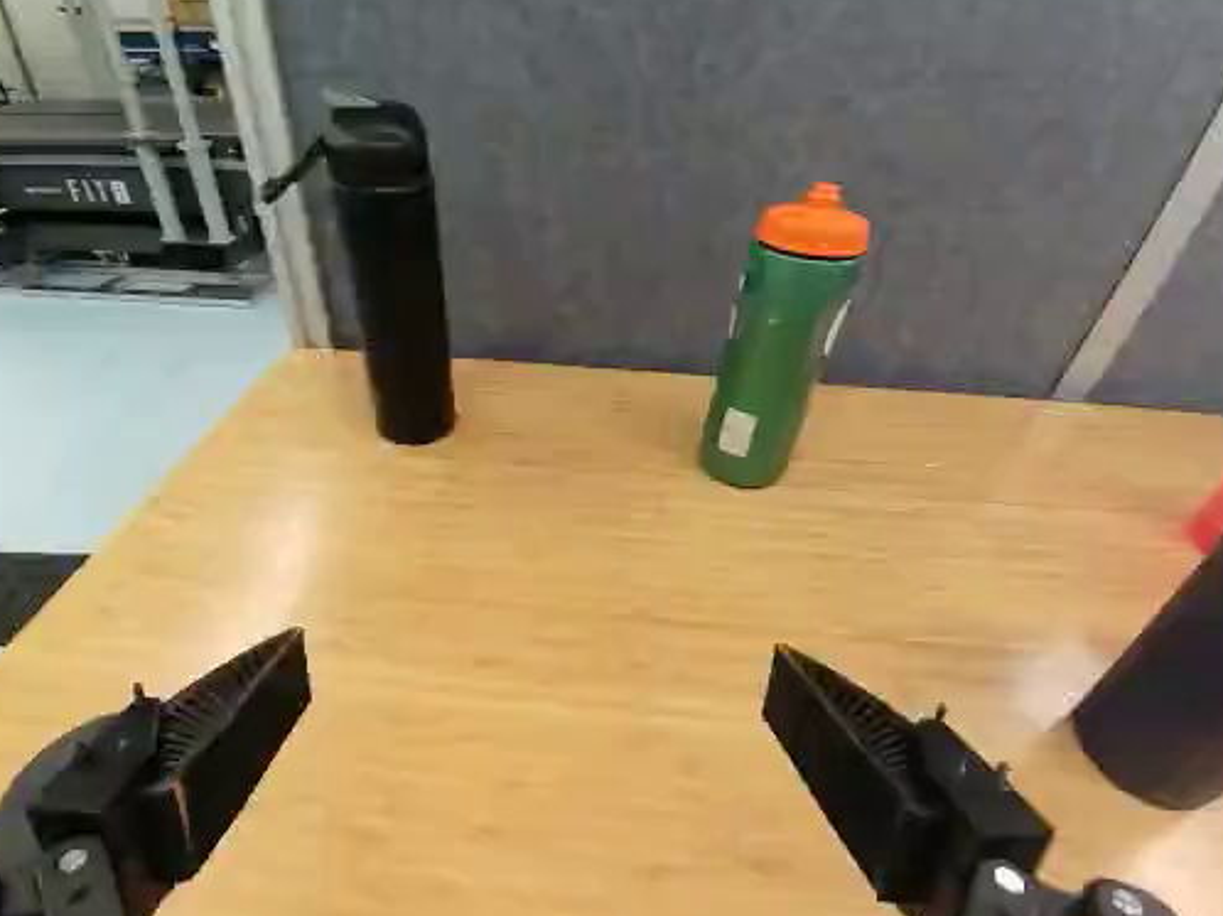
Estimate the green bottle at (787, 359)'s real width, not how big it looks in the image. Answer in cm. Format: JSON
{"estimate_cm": 6.8}
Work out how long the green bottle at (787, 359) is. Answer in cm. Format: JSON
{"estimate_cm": 21.2}
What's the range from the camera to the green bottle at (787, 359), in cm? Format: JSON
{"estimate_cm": 39.3}
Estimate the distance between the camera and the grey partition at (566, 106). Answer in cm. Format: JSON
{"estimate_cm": 50.0}
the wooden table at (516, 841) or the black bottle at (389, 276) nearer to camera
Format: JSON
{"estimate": "wooden table"}
